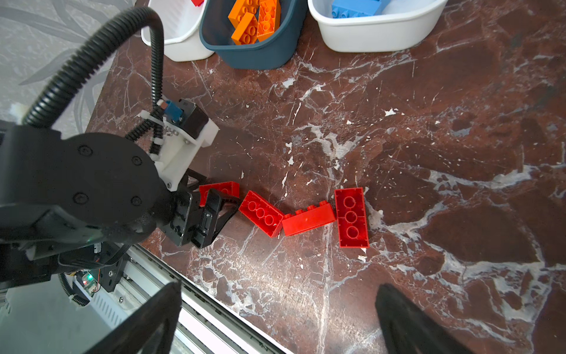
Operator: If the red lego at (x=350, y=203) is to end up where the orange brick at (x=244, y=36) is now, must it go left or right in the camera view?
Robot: Left.
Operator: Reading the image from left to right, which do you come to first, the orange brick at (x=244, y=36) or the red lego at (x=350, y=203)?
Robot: The orange brick.
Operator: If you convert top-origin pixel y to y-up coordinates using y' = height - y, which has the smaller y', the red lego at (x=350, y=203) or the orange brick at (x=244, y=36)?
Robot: The red lego.
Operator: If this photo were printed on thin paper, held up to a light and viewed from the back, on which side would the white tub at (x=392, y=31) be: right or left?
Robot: Left.
